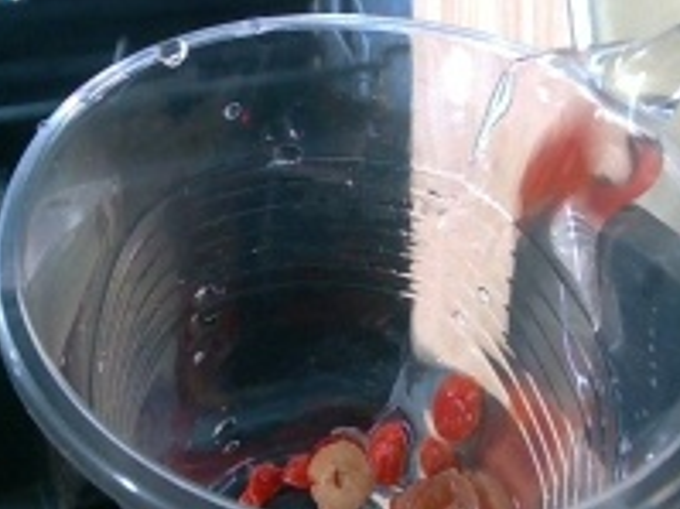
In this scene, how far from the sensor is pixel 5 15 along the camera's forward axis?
187.0 cm

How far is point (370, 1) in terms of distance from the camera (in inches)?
74.98

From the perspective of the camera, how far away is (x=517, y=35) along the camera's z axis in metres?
0.381

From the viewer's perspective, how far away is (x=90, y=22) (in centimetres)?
194.8

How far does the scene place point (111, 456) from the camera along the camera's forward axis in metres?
0.061

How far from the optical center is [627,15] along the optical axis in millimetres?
148

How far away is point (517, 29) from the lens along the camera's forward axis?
38.0 centimetres

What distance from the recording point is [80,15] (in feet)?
6.336

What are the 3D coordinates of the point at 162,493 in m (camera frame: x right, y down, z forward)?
(-0.014, 0.019, 0.059)

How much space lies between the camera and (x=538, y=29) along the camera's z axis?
0.365 meters
